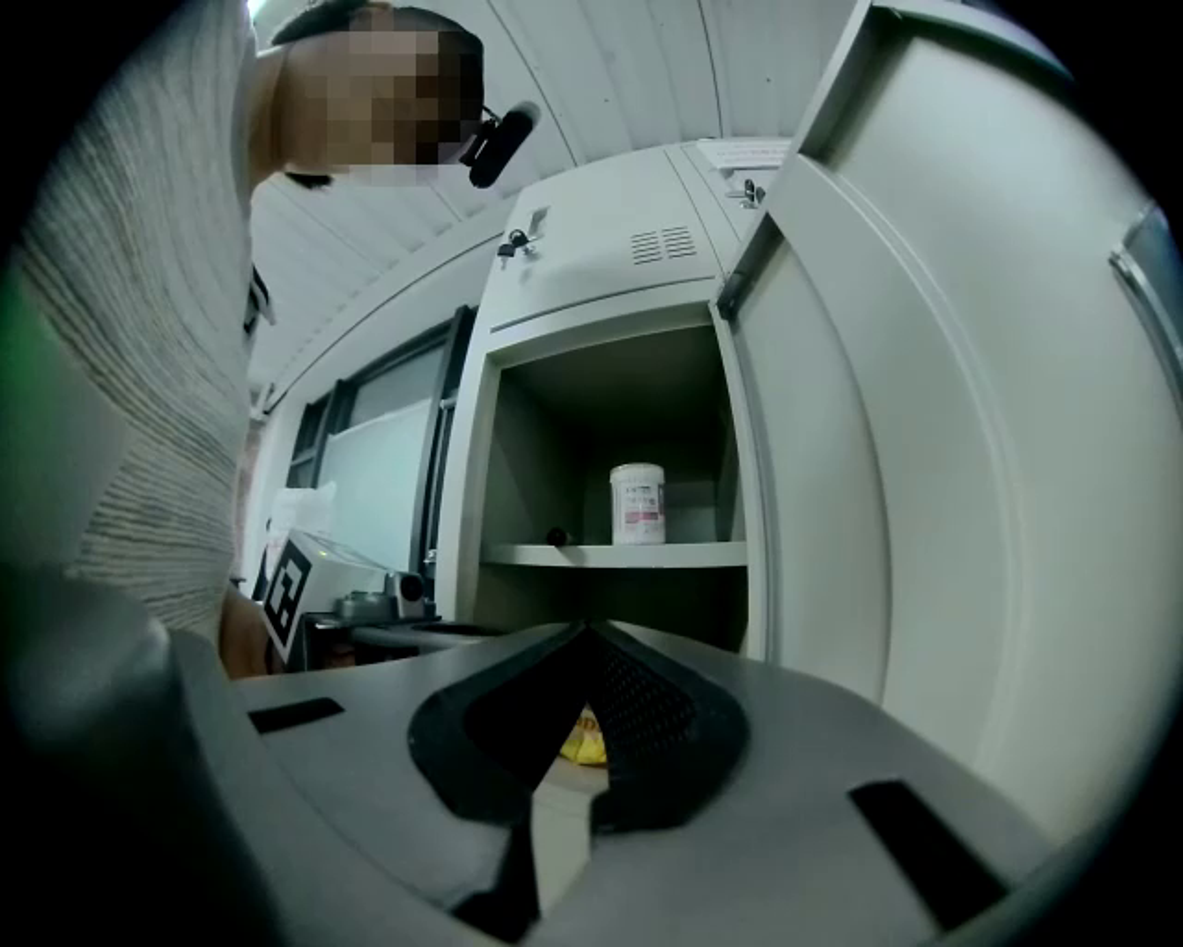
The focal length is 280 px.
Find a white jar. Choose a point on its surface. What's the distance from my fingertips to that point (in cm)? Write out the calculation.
Where the fingertips would meet: at (575, 612), depth ≈ 10.7 cm
White jar: at (638, 485), depth ≈ 25.6 cm
Ahead = object depth - fingertip depth = 25.6 - 10.7 = 14.9 cm
Right of the fingertips ≈ 4.9 cm
Down from the fingertips ≈ -4.9 cm
Total distance = √(ahead² + right² + down²) = √(14.9² + 4.9² + (-4.9)²) = 16.4 cm
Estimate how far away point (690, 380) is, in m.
0.37
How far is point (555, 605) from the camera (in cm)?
44.0
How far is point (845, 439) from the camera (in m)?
0.11
